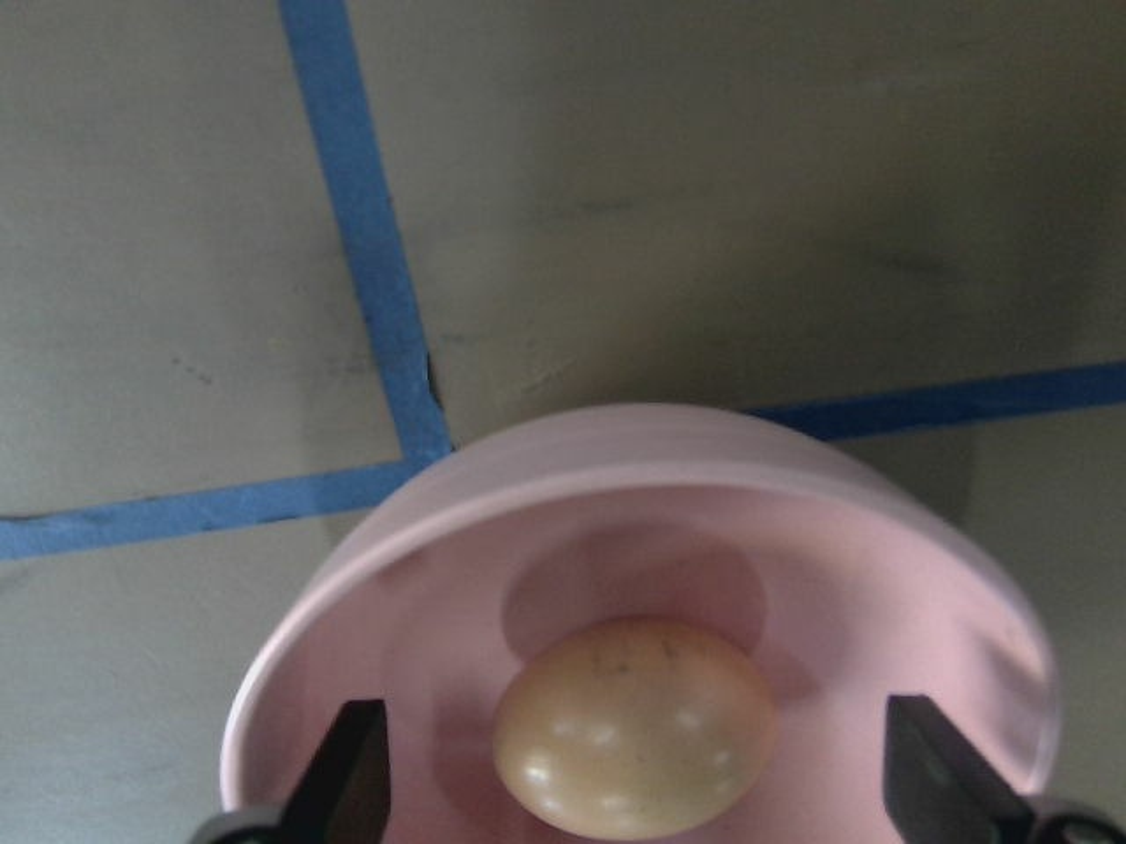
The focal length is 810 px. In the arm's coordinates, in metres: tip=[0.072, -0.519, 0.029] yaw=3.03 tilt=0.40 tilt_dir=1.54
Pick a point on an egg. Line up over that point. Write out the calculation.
Egg: pixel (636, 730)
Where the gripper would land: (630, 716)
Error right in the picture ≈ 0.001 m
Error up in the picture ≈ 0.004 m
Picture right, in the arm's axes = (cos(yaw), sin(yaw)) = (cos(3.03), sin(3.03)) = (-0.994, 0.111)
Picture up, in the arm's axes = (-sin(yaw), cos(yaw)) = (-0.111, -0.994)
Move = error right · picture right + error up · picture up = 0.001 · (-0.994, 0.111) + 0.004 · (-0.111, -0.994) = (-0.001, -0.004) m
Target = tip + move = (0.072, -0.519) + (-0.001, -0.004) = (0.071, -0.523) m
Distance to move = √((-0.001)² + (-0.004)²) = 0.004 m
Lined up before moving (within 0.02 m)? 0.004 < 0.02, so yes
